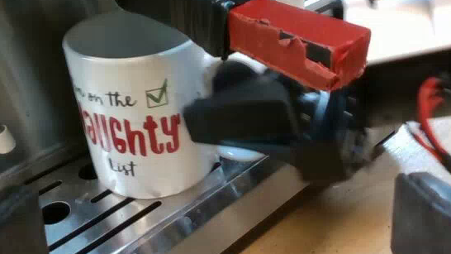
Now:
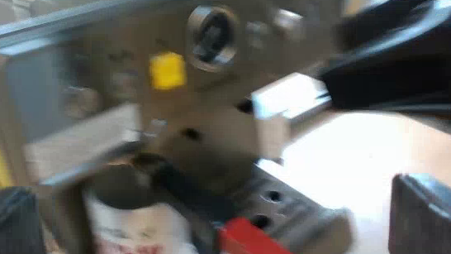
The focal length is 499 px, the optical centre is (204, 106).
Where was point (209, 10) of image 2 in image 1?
out of view
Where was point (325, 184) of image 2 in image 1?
hidden
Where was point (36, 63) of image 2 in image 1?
out of view
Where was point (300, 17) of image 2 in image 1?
out of view
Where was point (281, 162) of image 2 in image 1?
hidden
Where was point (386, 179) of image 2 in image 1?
hidden
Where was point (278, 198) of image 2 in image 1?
hidden
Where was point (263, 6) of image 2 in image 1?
out of view
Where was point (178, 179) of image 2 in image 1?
out of view
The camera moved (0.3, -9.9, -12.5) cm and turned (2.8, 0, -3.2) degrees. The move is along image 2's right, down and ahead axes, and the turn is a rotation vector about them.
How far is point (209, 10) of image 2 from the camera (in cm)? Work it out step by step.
Match in image 1: out of view, so can't triangulate
Estimated depth ≈ 32.6 cm
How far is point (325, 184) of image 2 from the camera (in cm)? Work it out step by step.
Match in image 1: hidden, so can't triangulate
Estimated depth ≈ 64.6 cm
